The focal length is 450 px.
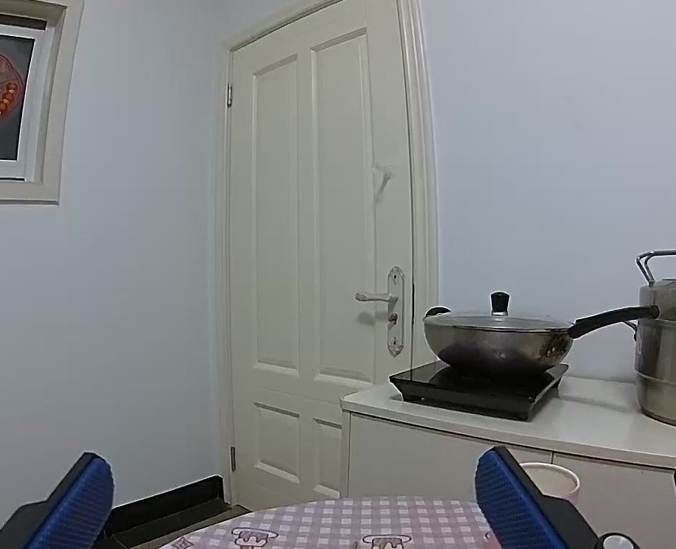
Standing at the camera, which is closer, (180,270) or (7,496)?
(7,496)

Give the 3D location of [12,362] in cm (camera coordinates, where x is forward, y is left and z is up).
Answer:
(119.7, 105.7, -26.5)

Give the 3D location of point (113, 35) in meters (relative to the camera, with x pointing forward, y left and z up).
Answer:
(1.484, 0.855, 0.986)

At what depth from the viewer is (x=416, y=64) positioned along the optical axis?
126.1cm

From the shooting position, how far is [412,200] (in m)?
1.281

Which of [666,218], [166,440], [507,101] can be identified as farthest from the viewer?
[166,440]

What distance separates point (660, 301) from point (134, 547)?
1.758m

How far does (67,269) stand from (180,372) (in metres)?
0.611

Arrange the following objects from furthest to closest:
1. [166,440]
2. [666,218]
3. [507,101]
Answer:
[166,440] > [507,101] > [666,218]

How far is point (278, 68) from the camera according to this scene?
1.632 m

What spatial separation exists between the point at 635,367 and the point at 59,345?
162.4 centimetres

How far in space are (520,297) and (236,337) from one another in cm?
111.0

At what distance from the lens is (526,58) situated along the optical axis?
1.062m

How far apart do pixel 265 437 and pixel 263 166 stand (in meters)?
1.028

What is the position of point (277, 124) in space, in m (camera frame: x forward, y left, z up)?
(1.629, 0.214, 0.559)

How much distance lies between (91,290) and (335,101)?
1.060 meters

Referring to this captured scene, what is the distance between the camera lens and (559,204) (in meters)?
1.030

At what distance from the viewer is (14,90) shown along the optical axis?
126.2 centimetres

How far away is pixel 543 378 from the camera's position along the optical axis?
776mm

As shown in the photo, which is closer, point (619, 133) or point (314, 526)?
point (314, 526)

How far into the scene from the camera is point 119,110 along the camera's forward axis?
152.2cm

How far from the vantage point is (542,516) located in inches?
3.15

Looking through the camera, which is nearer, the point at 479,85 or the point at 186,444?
the point at 479,85
